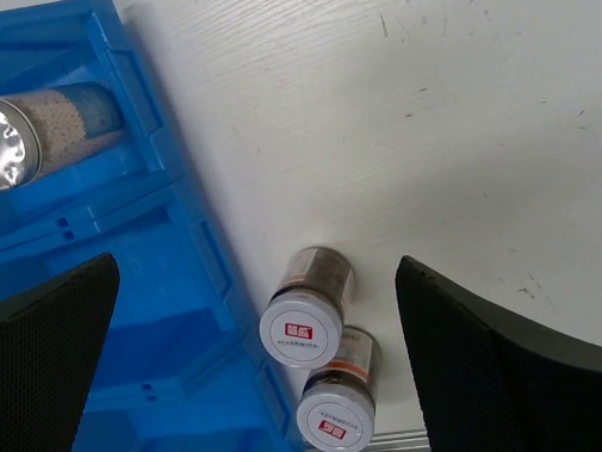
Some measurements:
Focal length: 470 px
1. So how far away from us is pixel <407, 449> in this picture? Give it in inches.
19.2 inches.
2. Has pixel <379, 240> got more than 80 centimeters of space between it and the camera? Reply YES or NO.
NO.
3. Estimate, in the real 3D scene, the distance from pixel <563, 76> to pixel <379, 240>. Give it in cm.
18.3 centimeters.
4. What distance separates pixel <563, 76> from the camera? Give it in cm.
33.5 centimeters.
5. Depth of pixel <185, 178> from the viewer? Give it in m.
0.395 meters.
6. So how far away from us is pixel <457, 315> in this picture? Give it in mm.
101 millimeters.
